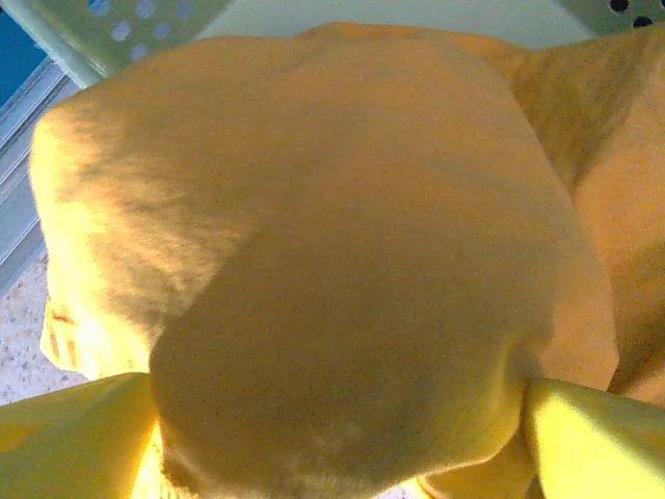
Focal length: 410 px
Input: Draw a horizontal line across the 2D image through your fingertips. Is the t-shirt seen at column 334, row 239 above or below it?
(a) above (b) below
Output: (a)
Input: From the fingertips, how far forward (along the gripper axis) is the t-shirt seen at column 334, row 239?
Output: 1.4 centimeters.
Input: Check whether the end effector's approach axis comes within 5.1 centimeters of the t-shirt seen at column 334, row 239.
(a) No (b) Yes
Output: (b)
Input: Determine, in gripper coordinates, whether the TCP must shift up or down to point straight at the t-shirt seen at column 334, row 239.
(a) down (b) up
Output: (b)
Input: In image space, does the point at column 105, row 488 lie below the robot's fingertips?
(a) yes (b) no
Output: (a)
